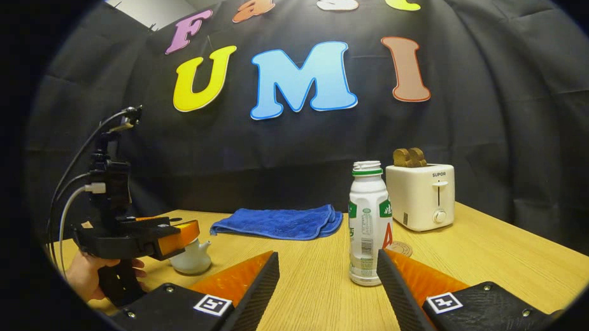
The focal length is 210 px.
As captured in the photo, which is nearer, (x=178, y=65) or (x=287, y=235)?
(x=287, y=235)

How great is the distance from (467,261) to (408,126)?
526 mm

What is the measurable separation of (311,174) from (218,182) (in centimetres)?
35.5

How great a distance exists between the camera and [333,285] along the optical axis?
25.5 cm

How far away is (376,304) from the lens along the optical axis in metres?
0.19

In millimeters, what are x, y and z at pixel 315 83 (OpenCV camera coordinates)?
(63, -313, 630)

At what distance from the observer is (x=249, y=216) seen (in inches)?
23.86

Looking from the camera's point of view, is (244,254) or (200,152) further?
(200,152)

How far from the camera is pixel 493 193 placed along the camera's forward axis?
481 mm

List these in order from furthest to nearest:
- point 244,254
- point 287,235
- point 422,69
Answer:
point 422,69 → point 287,235 → point 244,254

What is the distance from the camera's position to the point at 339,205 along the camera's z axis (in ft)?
2.14

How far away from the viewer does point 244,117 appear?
687mm

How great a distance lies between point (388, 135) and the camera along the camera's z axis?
0.61m

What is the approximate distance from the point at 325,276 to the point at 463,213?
464 mm

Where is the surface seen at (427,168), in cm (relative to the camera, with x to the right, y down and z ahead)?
(30.1, 0.7, 38.9)

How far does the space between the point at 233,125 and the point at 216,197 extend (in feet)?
1.05

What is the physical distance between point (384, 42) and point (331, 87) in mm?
326

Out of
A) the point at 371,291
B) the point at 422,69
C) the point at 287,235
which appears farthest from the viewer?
the point at 422,69

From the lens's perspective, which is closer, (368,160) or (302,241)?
(302,241)

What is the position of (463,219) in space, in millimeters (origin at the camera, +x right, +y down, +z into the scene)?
(443, 169, 380)

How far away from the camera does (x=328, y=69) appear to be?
0.62m

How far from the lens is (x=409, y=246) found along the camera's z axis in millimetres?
329

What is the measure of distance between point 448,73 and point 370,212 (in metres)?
0.76
